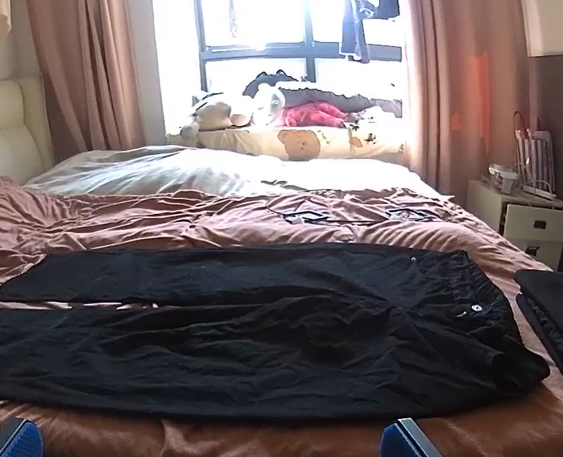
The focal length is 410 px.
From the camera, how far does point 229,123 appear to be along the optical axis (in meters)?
1.674

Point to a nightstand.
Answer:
(519, 220)

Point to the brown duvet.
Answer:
(151, 217)

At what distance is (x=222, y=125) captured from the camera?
1.668m

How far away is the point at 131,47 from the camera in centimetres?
156.9

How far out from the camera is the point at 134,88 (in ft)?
5.356

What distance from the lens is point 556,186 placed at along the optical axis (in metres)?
1.767

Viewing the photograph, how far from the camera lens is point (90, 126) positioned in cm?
160.4

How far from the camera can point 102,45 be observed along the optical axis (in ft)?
4.881
